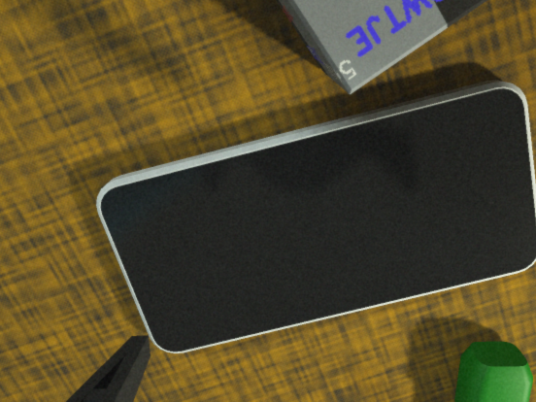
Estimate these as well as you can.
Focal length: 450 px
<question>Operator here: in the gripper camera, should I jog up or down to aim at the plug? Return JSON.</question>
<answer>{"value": "down"}</answer>
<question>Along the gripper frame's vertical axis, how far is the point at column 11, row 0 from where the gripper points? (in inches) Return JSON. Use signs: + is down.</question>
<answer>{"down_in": -3.0}</answer>
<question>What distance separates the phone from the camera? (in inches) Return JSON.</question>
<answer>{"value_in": 5.9}</answer>
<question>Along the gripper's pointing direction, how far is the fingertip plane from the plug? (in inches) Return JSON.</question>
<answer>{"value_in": 1.8}</answer>
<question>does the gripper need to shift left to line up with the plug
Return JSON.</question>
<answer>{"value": false}</answer>
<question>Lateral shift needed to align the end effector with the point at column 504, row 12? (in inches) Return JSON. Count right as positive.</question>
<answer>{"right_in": 2.2}</answer>
